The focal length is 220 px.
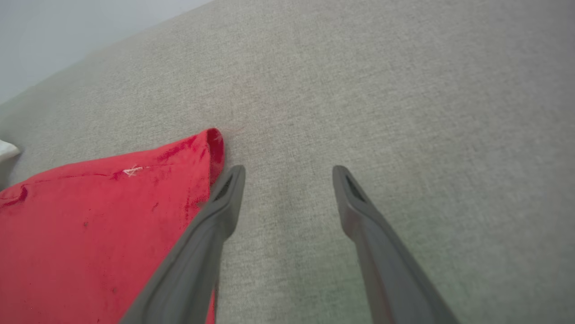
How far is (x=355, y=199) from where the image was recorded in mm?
82

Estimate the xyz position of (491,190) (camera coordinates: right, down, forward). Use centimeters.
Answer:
(11.2, 1.5, 11.7)

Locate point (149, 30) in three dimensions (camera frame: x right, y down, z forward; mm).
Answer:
(-198, -188, 305)

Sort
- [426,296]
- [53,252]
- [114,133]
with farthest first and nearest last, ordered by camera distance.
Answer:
[114,133] → [53,252] → [426,296]

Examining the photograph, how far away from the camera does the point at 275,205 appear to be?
0.140 m

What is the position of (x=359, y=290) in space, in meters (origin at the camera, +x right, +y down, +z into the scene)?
(0.038, 0.067, 0.115)

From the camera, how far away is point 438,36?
0.164 metres

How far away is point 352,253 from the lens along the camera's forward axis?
12.2 centimetres

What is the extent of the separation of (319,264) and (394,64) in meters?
0.148

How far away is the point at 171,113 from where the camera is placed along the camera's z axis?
197 millimetres

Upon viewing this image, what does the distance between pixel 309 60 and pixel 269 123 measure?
0.067 meters

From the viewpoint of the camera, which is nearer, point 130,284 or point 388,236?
point 388,236

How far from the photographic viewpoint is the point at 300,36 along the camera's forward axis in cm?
20.0

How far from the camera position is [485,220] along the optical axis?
113mm

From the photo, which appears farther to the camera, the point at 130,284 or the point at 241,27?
the point at 241,27

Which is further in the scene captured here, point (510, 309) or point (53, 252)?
point (53, 252)

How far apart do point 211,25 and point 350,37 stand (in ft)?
0.553

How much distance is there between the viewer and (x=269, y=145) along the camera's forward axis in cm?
15.7

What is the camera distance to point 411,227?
0.119 metres

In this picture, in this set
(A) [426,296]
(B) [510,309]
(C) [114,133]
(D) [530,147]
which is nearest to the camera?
(A) [426,296]

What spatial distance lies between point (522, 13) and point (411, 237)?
7.90 inches

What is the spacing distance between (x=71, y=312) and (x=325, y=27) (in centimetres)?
29.6

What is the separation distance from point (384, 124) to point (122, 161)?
8.21 inches
